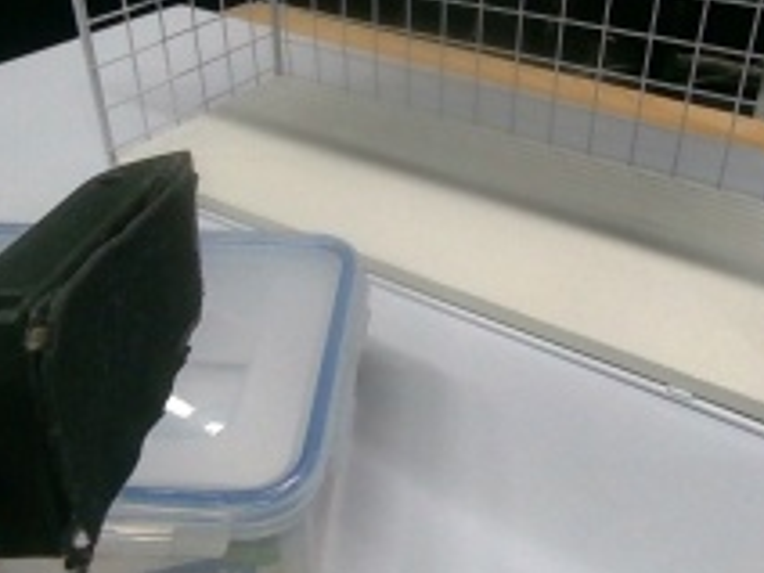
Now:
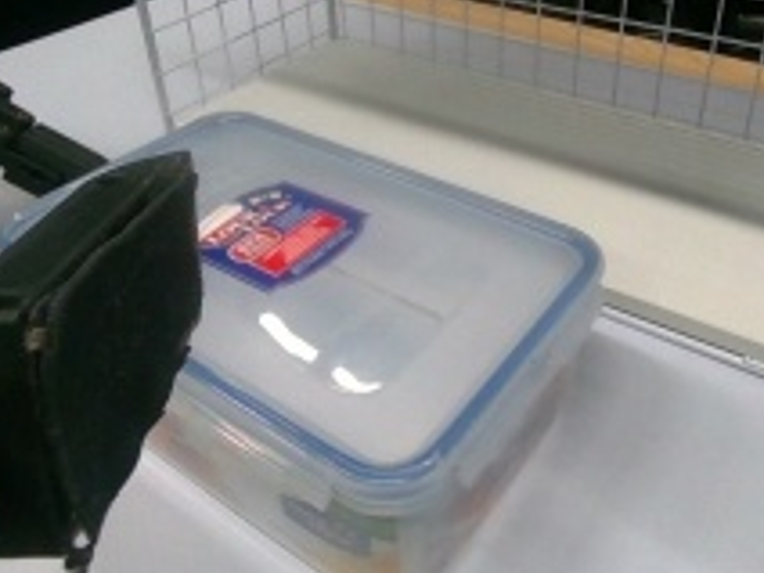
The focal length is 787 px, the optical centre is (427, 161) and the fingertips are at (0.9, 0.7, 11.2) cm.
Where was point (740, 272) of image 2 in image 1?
[668, 305]
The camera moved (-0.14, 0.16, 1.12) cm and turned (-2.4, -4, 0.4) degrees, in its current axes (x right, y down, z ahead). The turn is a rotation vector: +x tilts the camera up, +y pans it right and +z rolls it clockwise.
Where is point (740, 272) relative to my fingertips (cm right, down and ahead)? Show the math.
In image 1: (668, 305)
Lens distortion: small, but the point shifts too little to triangulate reliably
Depth by eye ~ 33.2 cm
Right of the camera = (x - centre x) * depth / focal length = (740 - 427) * 33.2 / 787 = 13.2 cm
Down from the camera = (y - centre y) * depth / focal length = (272 - 161) * 33.2 / 787 = 4.7 cm
Offset = (right, down, depth) - fingertips = (13.2, 4.7, 33.2) - (0.9, 0.7, 11.2) = (12.3, 4.0, 22.0) cm
Would the fingertips close on that exact spot? no
